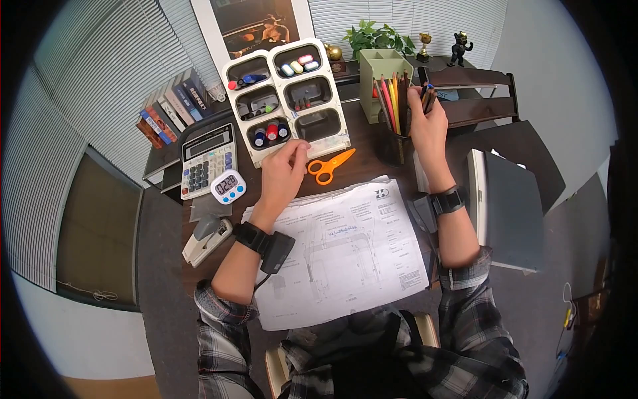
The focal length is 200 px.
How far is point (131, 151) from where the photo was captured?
38.91 inches

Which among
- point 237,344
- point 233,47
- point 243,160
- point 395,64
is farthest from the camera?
point 233,47

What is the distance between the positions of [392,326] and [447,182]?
0.369 metres

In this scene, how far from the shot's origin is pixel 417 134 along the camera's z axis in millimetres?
262

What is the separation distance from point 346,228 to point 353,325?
0.267m

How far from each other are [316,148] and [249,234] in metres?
0.202

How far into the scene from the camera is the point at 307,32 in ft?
2.373

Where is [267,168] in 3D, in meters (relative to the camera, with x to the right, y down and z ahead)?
(-0.071, -0.037, 0.314)

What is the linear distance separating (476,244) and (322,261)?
25.7 cm

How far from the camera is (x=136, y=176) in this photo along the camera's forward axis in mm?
1194

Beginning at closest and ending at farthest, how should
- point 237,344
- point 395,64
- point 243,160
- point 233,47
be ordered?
point 237,344, point 395,64, point 243,160, point 233,47

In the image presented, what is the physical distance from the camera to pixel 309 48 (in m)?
0.292

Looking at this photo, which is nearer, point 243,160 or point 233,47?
point 243,160

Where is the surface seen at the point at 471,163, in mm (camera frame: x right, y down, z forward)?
(431, -80, 428)

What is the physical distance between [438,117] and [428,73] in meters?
0.348

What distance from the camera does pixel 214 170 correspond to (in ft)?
1.352

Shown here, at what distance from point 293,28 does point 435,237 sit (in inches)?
40.55

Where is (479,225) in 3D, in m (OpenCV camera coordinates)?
(0.382, 0.075, 0.346)

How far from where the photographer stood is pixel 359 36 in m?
0.651

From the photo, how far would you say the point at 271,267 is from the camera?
0.299 metres

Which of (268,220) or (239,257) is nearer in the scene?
(239,257)

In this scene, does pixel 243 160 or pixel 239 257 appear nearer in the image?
pixel 239 257

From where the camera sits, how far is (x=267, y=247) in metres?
0.306
